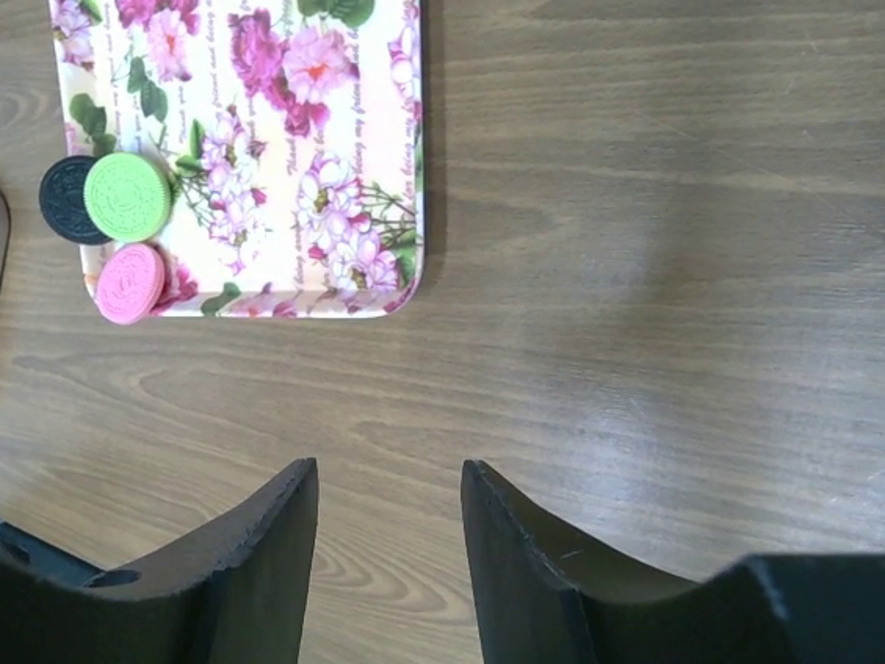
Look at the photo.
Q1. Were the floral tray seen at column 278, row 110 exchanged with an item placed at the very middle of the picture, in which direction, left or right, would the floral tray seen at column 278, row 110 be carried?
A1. right

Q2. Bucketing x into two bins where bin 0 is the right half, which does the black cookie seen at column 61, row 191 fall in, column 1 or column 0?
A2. column 1

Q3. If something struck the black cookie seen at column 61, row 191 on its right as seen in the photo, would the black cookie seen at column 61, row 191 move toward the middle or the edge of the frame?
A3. the edge

